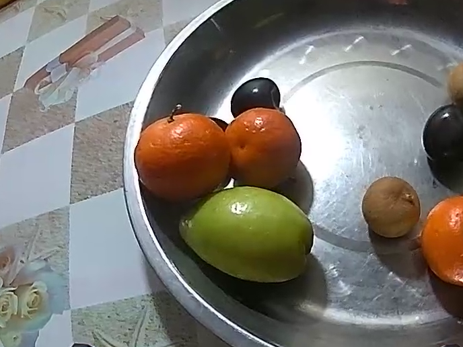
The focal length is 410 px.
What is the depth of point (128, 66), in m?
0.25
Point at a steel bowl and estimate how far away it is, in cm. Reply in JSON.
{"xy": [360, 46], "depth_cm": 22.2}
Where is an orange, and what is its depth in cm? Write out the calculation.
Pixel: (181, 155)
Edges: (142, 183), (222, 130)
Size in pixels = sqrt((222 - 142)**2 + (183 - 130)**2) = 96 px
True size ~ 3.9 cm
Depth = focal length * true size / size in pixels = 410 * 3.9 / 96 = 16.7 cm
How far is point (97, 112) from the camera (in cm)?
24.0
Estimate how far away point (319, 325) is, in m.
0.17
